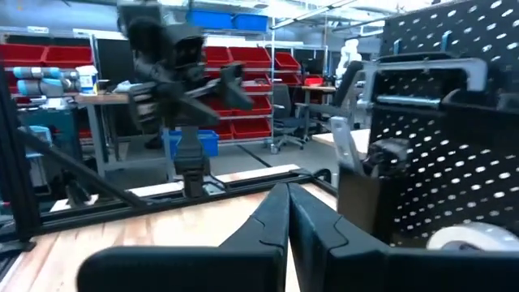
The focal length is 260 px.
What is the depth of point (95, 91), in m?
2.233
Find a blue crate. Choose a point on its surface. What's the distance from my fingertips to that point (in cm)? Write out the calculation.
Where the fingertips would meet: at (286, 191), depth ≈ 10.9 cm
Blue crate: at (251, 23), depth ≈ 357.1 cm
Forward = object depth − fingertip depth = 357.1 − 10.9 = 346.2 cm
Right of the fingertips ≈ -13.6 cm
Down from the fingertips ≈ -171.5 cm
Total distance = √(forward² + right² + down²) = √(346.2² + (-13.6)² + (-171.5)²) = 386.6 cm
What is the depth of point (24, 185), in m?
0.543
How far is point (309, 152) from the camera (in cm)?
402.0
